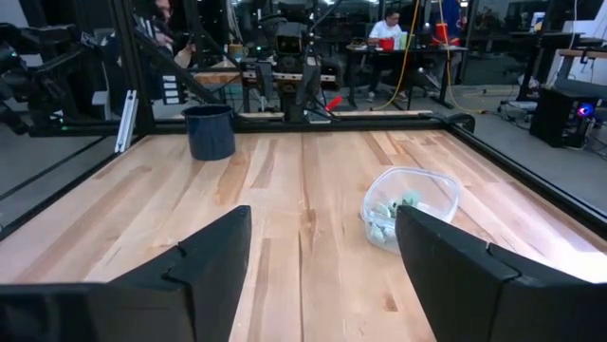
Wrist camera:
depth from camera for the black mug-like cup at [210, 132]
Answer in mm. Roughly 578 millimeters.
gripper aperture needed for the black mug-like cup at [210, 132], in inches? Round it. Roughly 3 inches.
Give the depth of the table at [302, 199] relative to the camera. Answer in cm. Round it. Roughly 46 centimeters.
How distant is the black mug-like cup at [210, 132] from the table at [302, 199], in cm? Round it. Roughly 24 centimeters.
